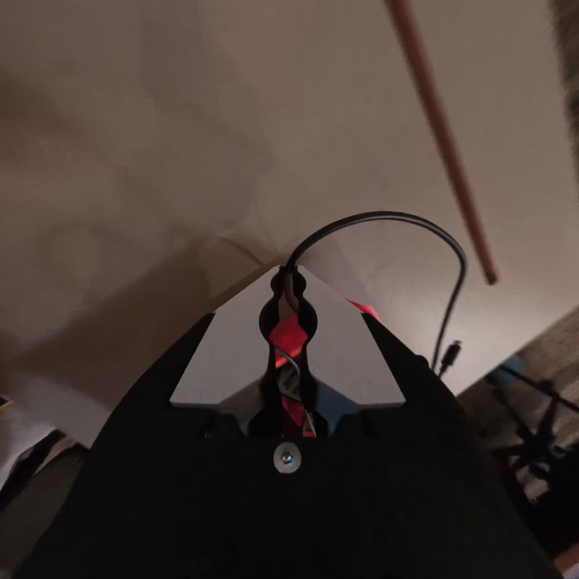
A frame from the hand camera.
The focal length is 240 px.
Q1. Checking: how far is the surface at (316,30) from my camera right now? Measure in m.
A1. 0.238

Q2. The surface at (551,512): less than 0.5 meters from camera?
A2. no

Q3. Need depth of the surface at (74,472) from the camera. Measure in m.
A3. 0.341

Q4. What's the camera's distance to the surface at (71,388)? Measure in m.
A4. 0.289

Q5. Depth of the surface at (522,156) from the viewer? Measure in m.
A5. 0.322

